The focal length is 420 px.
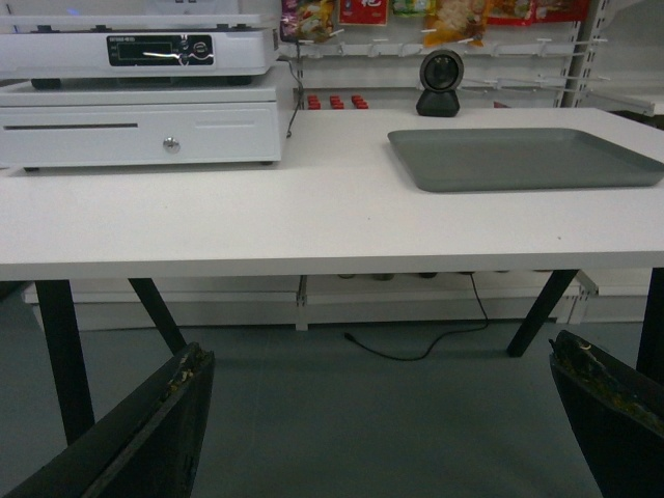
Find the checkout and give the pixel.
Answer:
(312, 224)

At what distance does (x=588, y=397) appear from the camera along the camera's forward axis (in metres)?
0.087

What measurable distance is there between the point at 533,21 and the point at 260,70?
117.0cm

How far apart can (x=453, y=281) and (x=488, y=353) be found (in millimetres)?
256

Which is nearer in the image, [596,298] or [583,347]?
[583,347]

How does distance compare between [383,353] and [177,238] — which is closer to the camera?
[177,238]

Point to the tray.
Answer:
(525, 158)

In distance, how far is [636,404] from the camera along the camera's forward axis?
75 millimetres

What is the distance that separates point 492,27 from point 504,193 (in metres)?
1.076

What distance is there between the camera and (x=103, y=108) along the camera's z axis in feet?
1.842

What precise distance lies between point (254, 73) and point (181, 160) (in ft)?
0.537

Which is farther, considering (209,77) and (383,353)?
(383,353)

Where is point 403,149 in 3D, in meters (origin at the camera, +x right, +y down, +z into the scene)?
(0.110, -0.178, 0.702)

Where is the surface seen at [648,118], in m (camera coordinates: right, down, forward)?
(1.018, -0.448, 1.349)

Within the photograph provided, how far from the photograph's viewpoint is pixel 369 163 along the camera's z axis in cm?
64.8

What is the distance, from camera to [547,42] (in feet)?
4.495

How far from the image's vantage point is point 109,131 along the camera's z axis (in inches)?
22.68

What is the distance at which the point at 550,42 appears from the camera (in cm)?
137.3

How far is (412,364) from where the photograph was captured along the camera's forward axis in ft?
4.294
